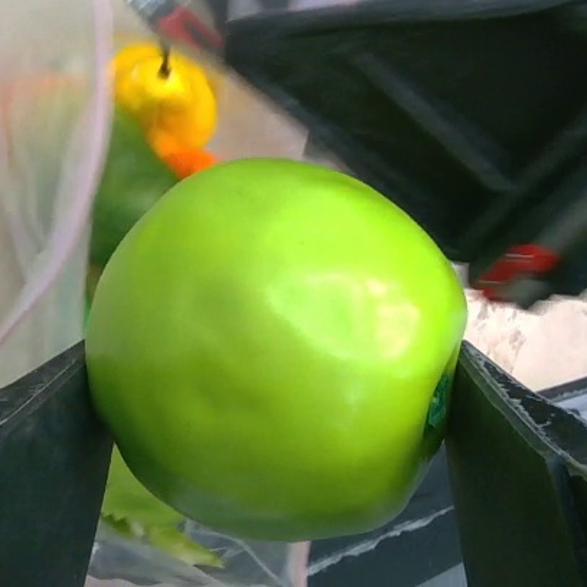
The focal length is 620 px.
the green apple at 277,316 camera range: 10.2 centimetres
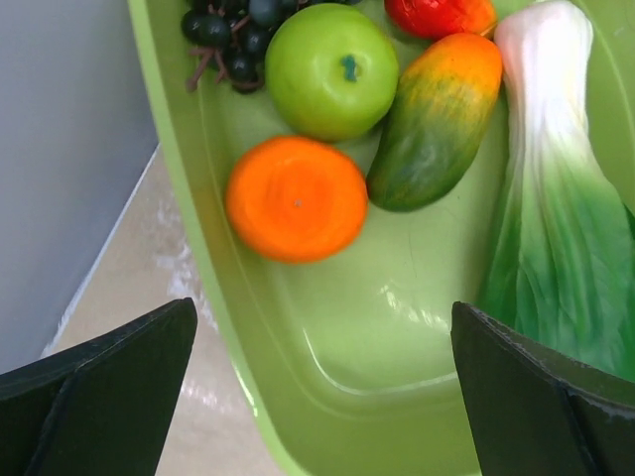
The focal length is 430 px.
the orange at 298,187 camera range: 24.3 centimetres
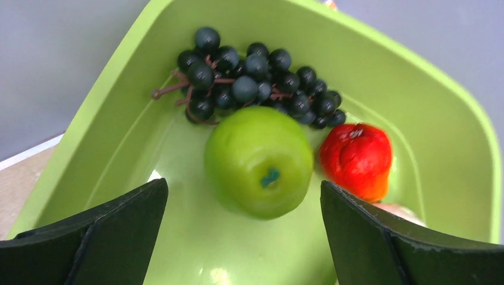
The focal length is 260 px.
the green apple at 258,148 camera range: 15.7 centimetres
